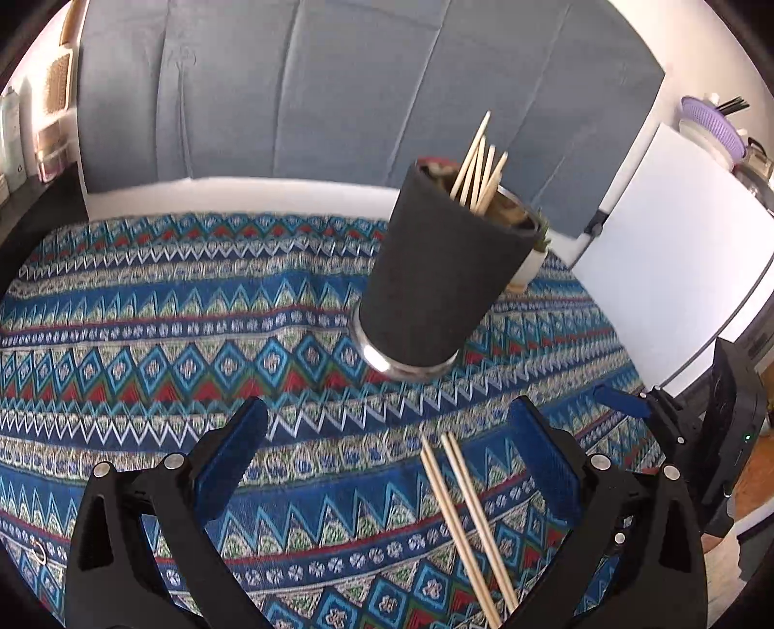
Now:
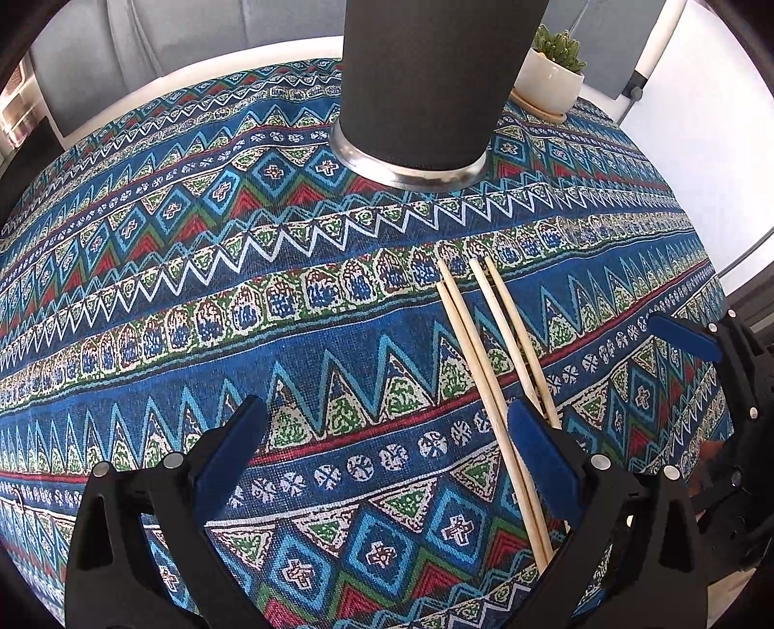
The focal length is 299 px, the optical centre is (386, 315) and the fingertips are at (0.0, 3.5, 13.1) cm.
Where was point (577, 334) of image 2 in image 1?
[507, 477]
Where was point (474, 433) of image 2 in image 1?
[439, 536]
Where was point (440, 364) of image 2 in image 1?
[420, 498]
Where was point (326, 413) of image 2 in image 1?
[356, 526]
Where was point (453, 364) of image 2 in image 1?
[428, 498]
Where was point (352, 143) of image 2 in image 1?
[369, 340]
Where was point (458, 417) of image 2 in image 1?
[431, 527]
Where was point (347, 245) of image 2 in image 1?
[365, 424]
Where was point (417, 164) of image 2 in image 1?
[412, 362]
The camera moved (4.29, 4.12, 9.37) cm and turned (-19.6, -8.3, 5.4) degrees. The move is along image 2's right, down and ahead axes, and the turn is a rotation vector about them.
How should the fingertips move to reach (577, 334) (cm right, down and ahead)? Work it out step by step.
Same point in image 1: (507, 477)
Lens distortion: too large to triangulate
Depth: about 14.7 cm
Right of the camera: about 11.0 cm
Down from the camera: about 1.1 cm
Offset = (right, down, depth) - fingertips = (11.0, 1.1, 14.7) - (0.0, 3.5, 13.1) = (11.0, -2.4, 1.6) cm
If I closed now, would that point be between the fingertips? no
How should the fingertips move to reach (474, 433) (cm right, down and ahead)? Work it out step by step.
Same point in image 1: (439, 536)
Lens distortion: too large to triangulate
Depth: about 12.1 cm
Right of the camera: about 3.9 cm
Down from the camera: about 5.2 cm
Offset = (right, down, depth) - fingertips = (3.9, 5.2, 12.1) - (0.0, 3.5, 13.1) = (3.9, 1.7, -1.0) cm
If I closed now, would that point be between the fingertips? maybe
